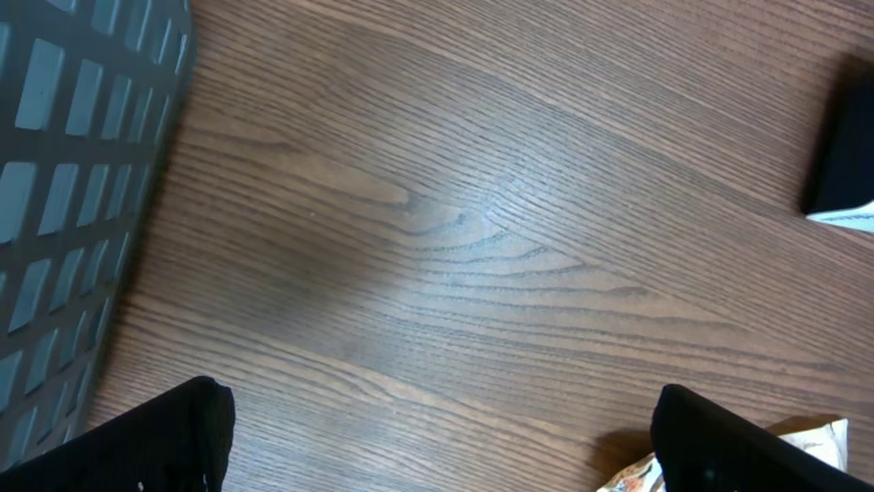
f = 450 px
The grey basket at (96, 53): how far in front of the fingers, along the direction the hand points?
About 9.1 cm.
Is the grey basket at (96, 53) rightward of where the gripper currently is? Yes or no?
No.
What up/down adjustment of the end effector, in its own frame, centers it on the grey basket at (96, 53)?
6.6 cm up.
